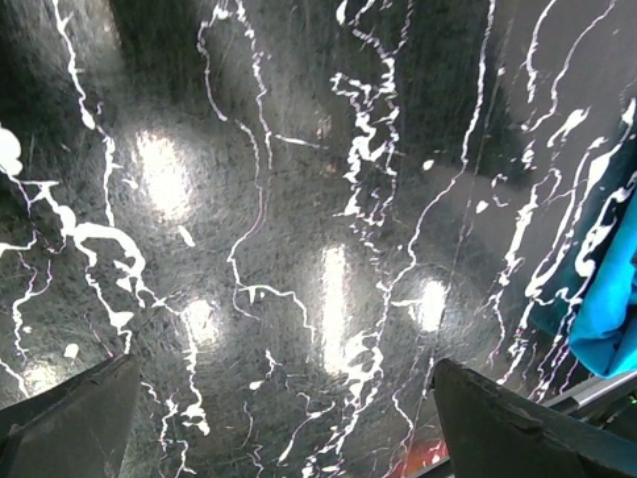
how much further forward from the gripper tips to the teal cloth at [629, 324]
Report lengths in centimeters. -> About 13 cm.
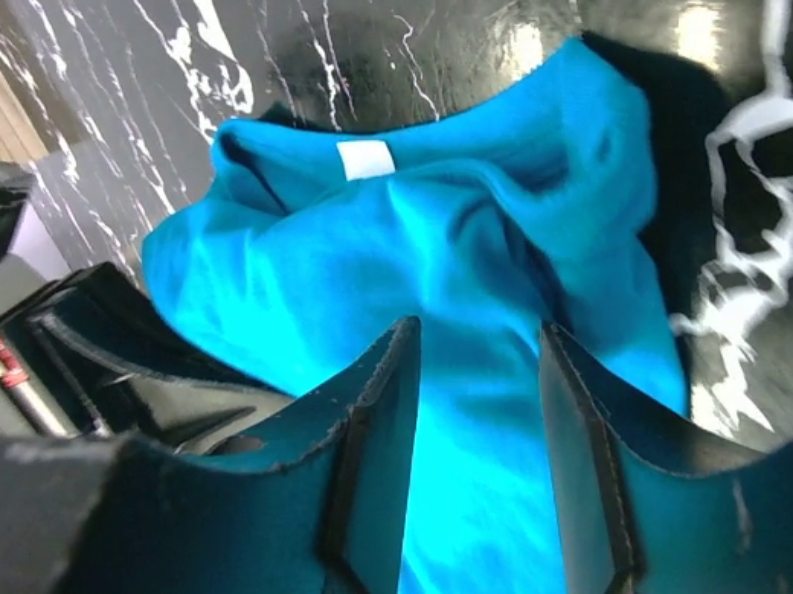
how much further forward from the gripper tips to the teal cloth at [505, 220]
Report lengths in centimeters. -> About 2 cm.
